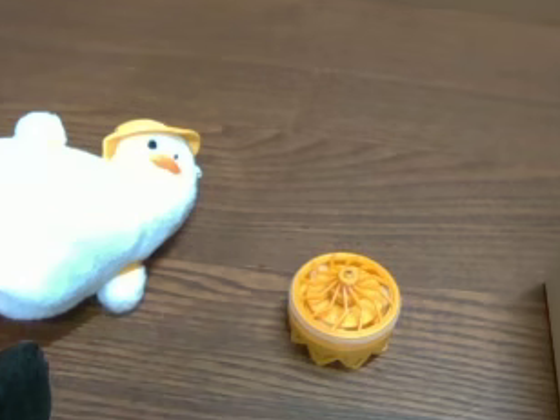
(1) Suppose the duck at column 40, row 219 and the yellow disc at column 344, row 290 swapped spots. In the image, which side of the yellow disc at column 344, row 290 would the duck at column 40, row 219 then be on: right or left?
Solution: right
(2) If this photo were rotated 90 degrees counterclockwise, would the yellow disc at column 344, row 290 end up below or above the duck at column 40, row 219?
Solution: above
